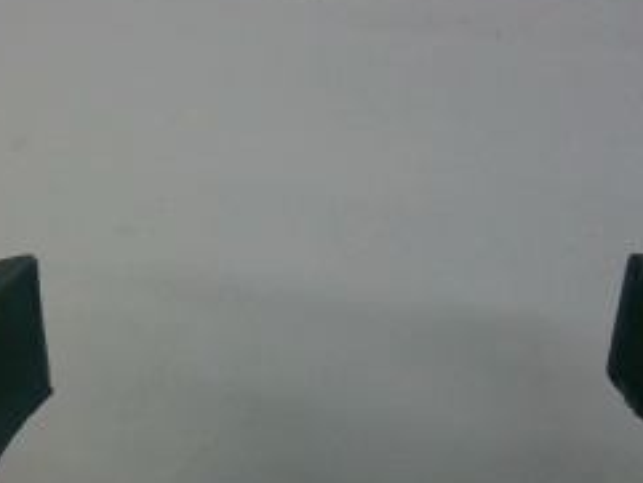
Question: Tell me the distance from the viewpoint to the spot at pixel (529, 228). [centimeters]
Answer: 16.8 centimeters

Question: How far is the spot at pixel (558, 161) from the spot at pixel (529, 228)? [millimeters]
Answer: 30 millimeters

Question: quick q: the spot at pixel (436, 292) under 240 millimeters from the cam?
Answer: Yes

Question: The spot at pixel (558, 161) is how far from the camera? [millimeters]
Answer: 185 millimeters

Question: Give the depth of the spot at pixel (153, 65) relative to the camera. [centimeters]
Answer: 22.1 centimeters

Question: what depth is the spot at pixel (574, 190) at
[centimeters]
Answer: 17.7 centimeters

